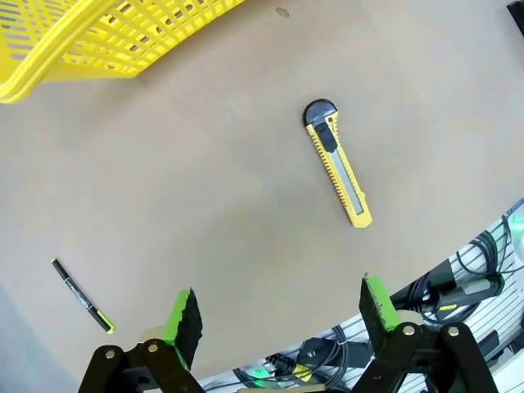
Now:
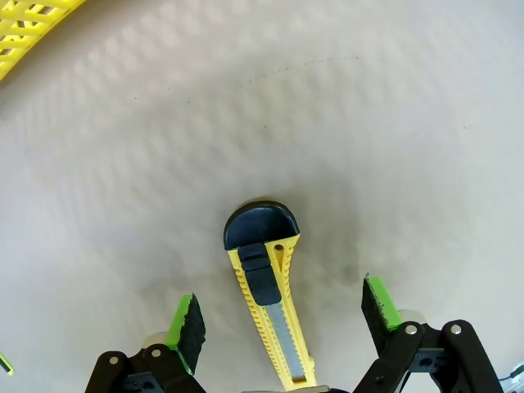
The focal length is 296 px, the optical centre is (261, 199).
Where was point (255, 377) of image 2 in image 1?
[333, 222]
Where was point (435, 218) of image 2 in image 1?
[398, 98]
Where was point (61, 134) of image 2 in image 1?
[203, 90]
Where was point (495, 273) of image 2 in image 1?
[448, 126]
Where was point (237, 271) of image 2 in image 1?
[312, 137]
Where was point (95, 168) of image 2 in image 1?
[227, 103]
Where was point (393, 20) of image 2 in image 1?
[352, 16]
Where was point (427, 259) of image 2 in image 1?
[403, 120]
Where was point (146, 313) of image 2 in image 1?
[261, 187]
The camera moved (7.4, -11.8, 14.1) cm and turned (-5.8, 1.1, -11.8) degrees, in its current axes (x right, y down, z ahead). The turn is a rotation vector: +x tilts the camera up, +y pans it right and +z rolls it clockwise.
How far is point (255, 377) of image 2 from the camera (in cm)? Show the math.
Match in image 1: (333, 222)
Lens distortion: too large to triangulate
Estimated depth ~ 18.3 cm
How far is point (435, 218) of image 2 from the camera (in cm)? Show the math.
Match in image 1: (398, 98)
Lens distortion: too large to triangulate
Estimated depth ~ 14.2 cm
